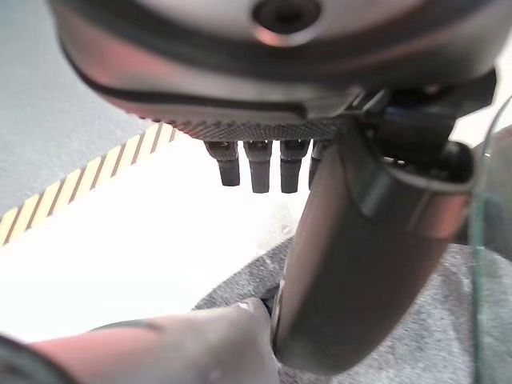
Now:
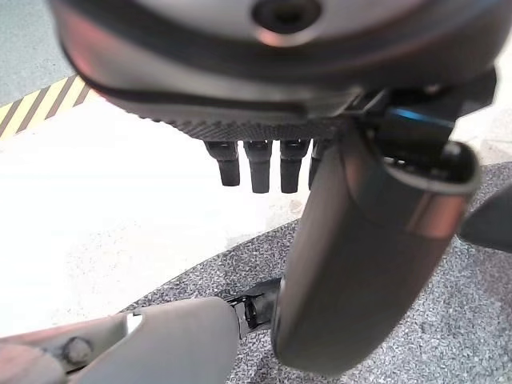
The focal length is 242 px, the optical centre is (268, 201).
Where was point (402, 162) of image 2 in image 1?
on the gripper
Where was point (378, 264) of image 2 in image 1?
on the gripper
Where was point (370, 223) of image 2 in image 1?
on the gripper
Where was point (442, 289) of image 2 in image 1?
hidden
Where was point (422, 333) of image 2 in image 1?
hidden
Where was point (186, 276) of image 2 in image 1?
[215, 295]
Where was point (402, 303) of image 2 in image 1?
on the gripper
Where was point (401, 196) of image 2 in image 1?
on the gripper
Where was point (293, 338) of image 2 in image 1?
on the gripper
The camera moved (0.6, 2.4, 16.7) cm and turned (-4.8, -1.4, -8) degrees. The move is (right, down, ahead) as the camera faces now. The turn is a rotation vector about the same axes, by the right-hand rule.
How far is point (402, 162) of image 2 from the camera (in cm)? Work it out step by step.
In image 1: it moves with the camera, so can't triangulate
Depth ≈ 6.1 cm
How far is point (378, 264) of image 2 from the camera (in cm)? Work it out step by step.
In image 1: it moves with the camera, so can't triangulate
Depth ≈ 6.7 cm
